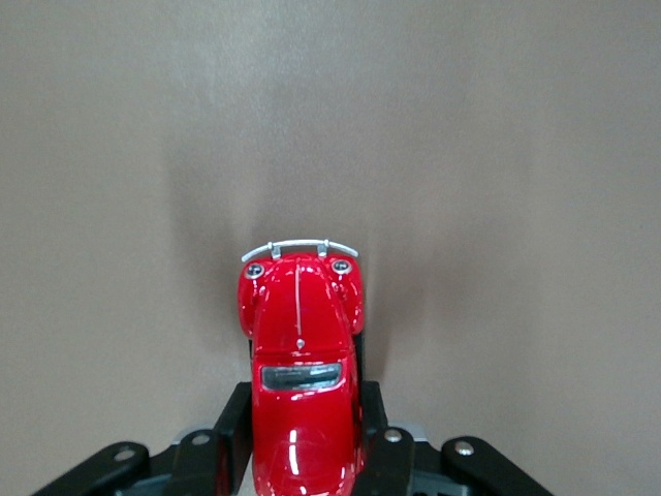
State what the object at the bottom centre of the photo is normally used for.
Playing with, or display
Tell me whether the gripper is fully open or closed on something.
Closed on something
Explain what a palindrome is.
A palindrome is a word or phrase that reads the same forwards and backwards.
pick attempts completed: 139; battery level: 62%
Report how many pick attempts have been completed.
139 pick attempts
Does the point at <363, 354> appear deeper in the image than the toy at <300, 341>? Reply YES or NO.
YES
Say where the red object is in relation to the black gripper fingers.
The red toy car is between the two black gripper fingers.
